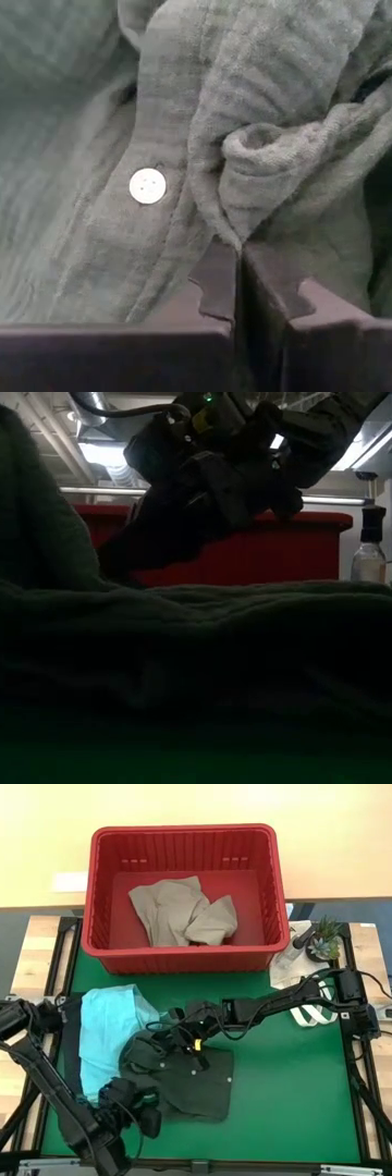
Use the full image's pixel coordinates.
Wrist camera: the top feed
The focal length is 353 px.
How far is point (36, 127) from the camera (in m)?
0.138
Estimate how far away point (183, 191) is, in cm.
10.6
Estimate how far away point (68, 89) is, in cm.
13.5
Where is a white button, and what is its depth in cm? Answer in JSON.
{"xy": [147, 186], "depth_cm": 10.9}
